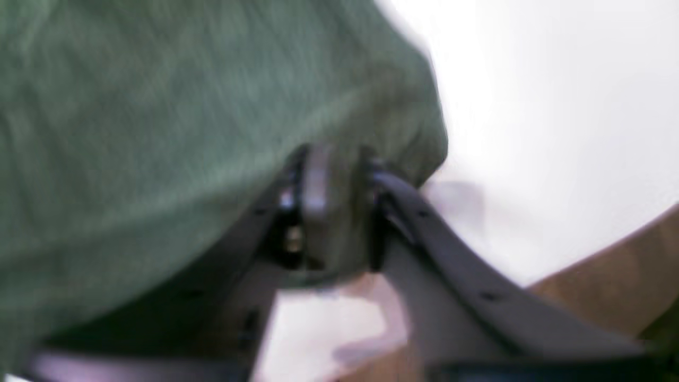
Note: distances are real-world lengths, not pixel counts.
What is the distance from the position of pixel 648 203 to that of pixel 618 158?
35mm

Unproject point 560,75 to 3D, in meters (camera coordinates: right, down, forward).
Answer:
(0.134, -0.071, 0.176)

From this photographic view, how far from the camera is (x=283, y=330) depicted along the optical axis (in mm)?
202

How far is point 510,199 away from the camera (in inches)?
7.32

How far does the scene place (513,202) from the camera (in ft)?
0.611

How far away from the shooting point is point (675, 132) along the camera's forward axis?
0.577 ft

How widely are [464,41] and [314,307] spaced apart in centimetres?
19.6

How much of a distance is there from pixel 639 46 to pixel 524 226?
0.418ft

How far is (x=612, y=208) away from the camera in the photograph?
0.183 metres

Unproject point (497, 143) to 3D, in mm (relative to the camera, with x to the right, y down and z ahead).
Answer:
(99, -30, 183)

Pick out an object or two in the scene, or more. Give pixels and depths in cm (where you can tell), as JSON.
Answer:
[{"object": "t-shirt", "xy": [132, 105]}, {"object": "table", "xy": [557, 105], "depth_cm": 17.8}]

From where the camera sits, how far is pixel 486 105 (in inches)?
7.10

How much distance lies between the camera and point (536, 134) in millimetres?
181

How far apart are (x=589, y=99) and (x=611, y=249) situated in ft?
0.316

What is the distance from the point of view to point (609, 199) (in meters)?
0.183
